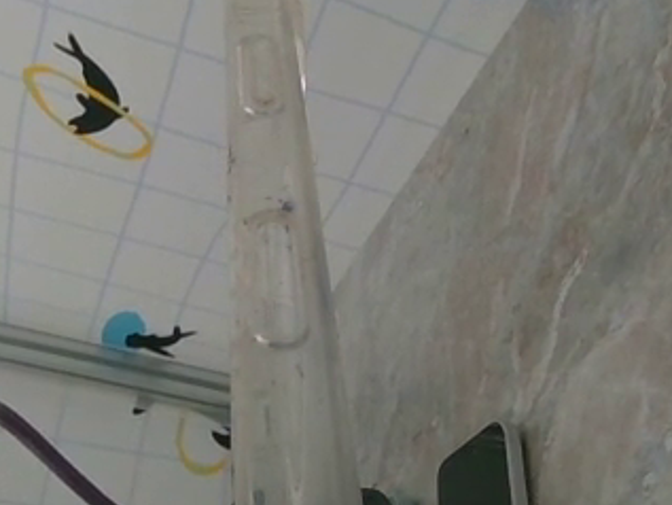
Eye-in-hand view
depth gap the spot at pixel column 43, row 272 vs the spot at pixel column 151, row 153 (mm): 124
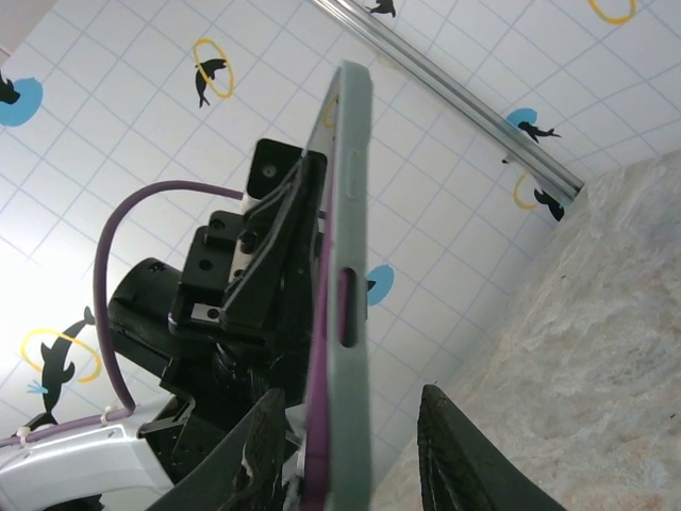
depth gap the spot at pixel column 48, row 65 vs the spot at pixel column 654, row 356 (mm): 323
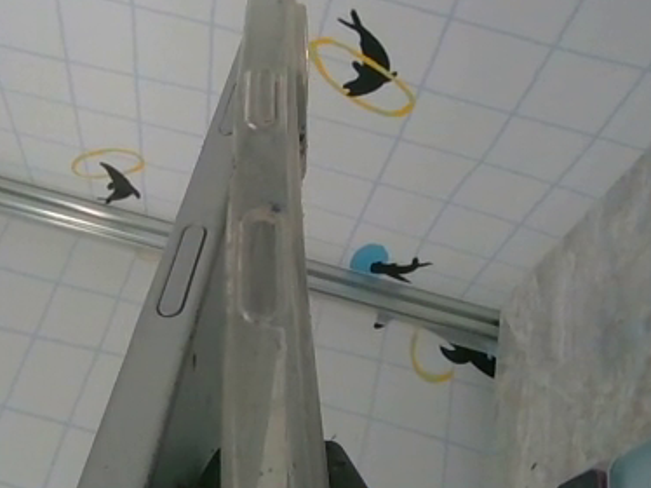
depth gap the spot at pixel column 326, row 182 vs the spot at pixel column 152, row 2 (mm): 163
